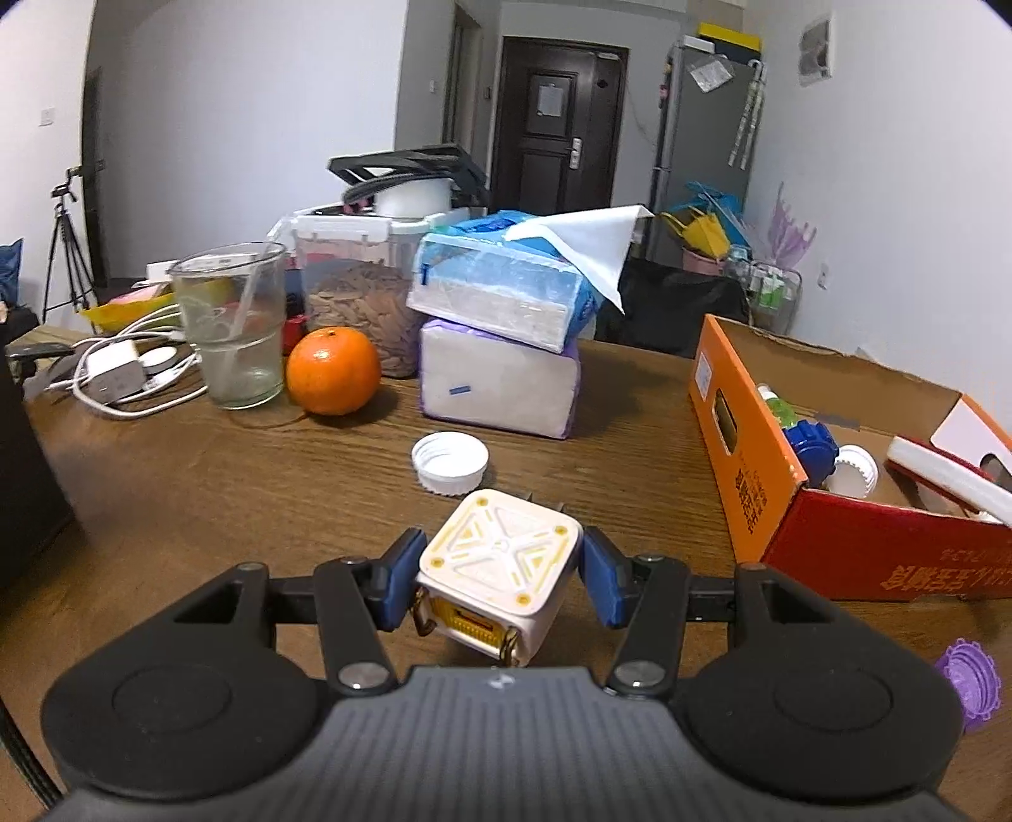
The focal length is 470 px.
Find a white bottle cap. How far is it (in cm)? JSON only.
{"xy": [451, 463], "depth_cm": 25.7}
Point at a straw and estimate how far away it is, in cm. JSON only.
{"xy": [246, 300], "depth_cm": 27.5}
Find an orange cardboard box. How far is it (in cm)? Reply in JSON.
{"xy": [753, 468], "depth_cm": 22.1}
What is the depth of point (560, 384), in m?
0.29
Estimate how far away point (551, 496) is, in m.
0.26
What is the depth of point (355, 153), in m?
2.19
